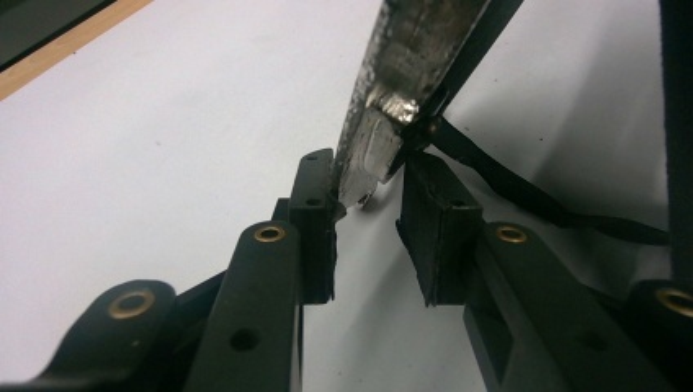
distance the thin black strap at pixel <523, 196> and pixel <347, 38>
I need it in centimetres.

14.9

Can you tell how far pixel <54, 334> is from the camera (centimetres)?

14.0

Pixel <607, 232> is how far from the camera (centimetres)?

12.7

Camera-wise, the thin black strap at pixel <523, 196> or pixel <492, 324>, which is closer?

pixel <492, 324>

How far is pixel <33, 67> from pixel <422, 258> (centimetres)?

36.8

